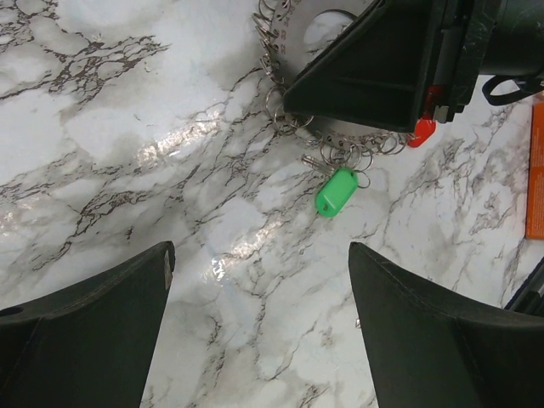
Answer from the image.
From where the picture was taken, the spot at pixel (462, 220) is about 14 in away.
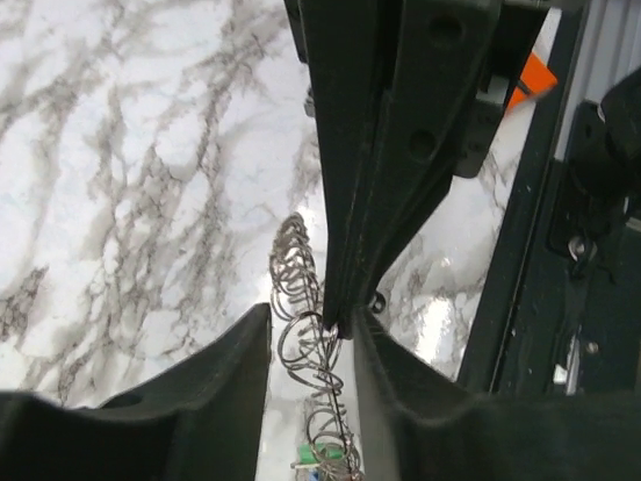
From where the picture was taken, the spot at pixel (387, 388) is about 3 in away.
